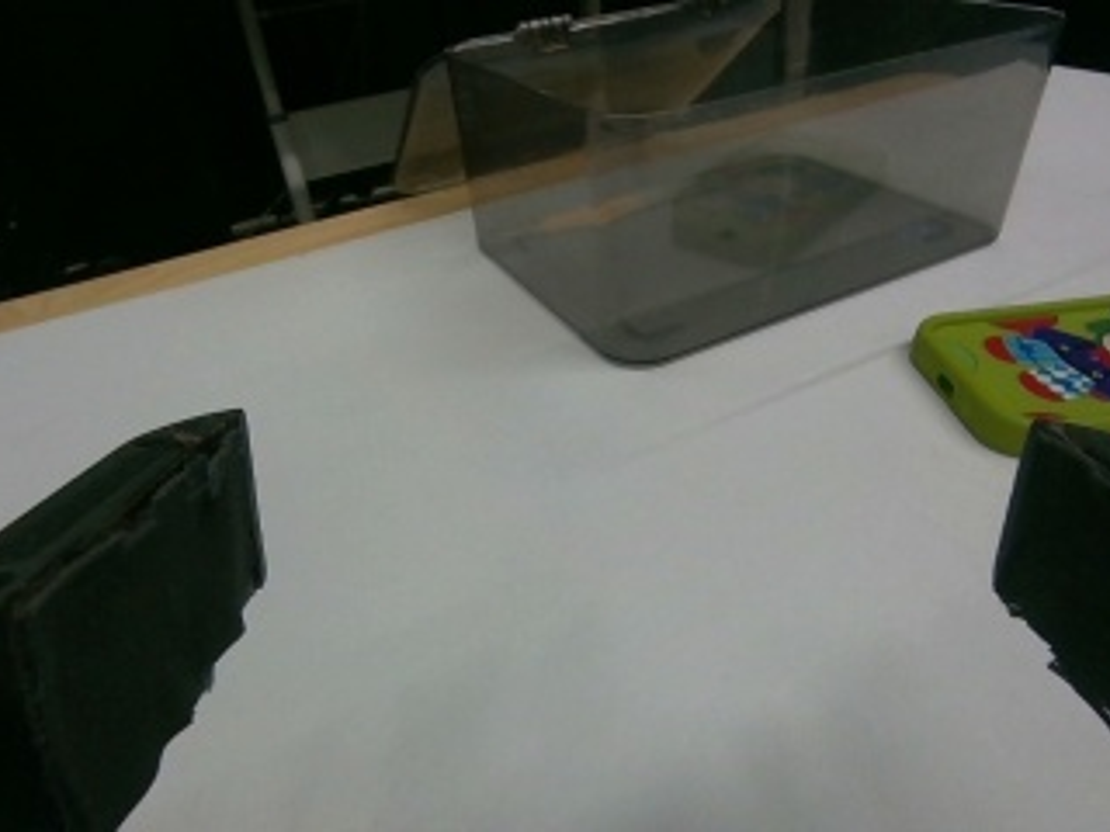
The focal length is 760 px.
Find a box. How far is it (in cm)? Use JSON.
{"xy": [733, 157], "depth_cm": 26.6}
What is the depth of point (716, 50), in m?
0.43
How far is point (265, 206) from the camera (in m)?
1.66
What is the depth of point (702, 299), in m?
0.29
